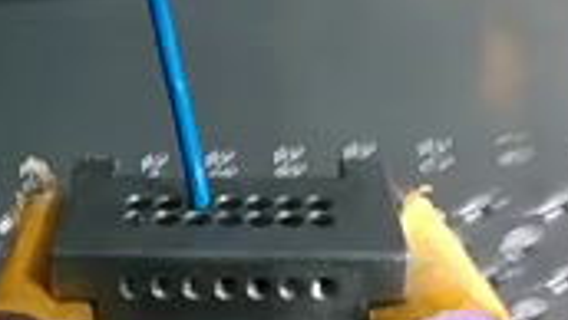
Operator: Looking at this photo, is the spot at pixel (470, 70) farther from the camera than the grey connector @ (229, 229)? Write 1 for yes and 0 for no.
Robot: 1
